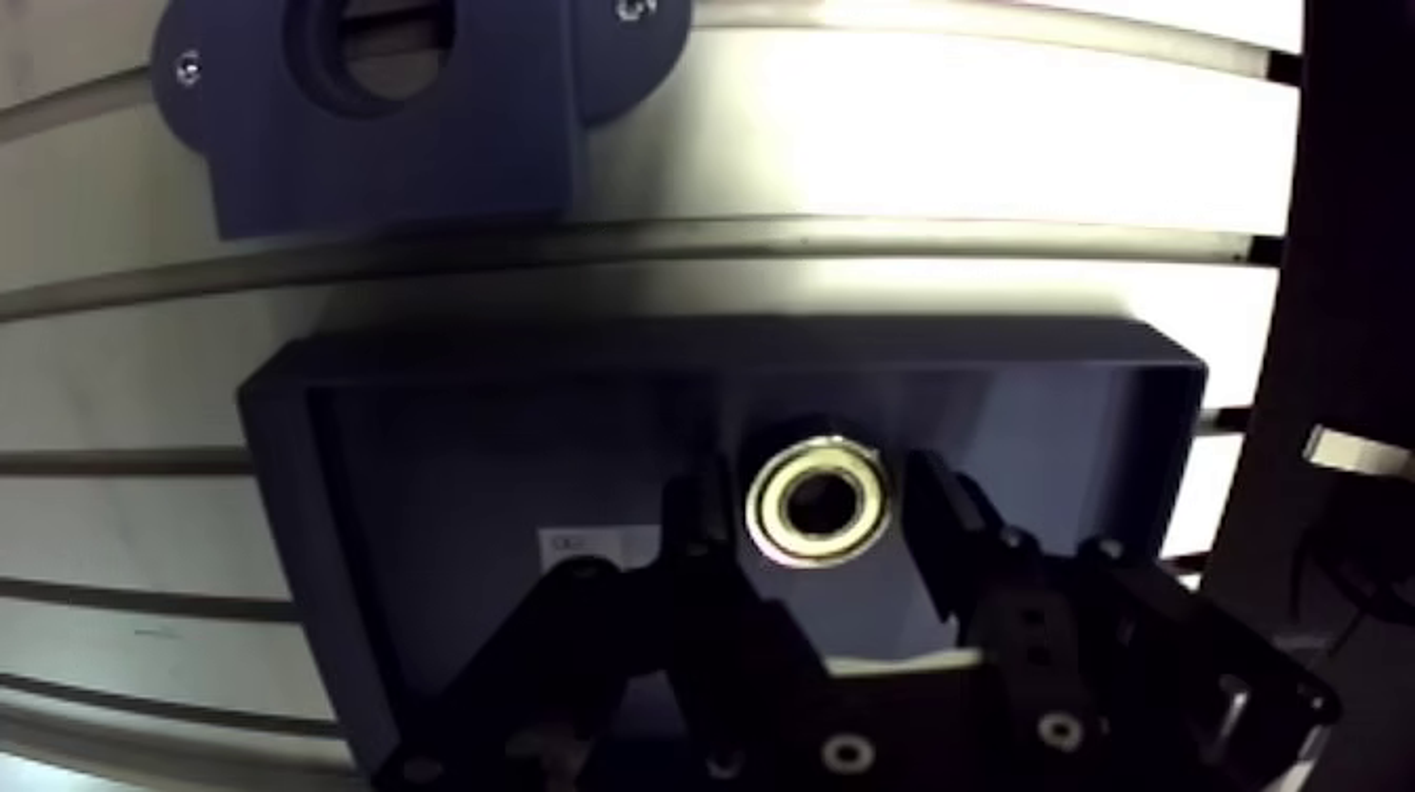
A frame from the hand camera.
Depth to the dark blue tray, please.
18.7 centimetres

